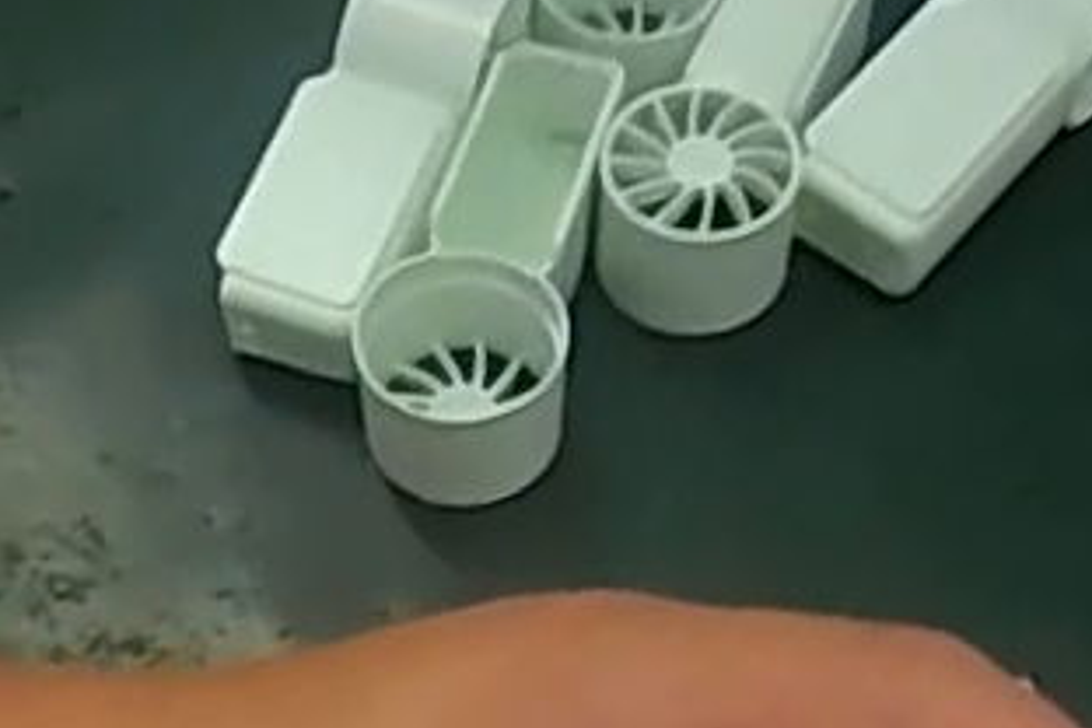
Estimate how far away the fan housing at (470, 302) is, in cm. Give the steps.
Endpoints: (520, 42), (442, 508)
Real size ~ 9.4 cm
Apparent size = sqrt((520 - 442)**2 + (508 - 42)**2) = 472 px
Focal length ~ 2010 px
Depth = focal length * real size / apparent size = 2010 * 9.4 / 472 = 40.0 cm
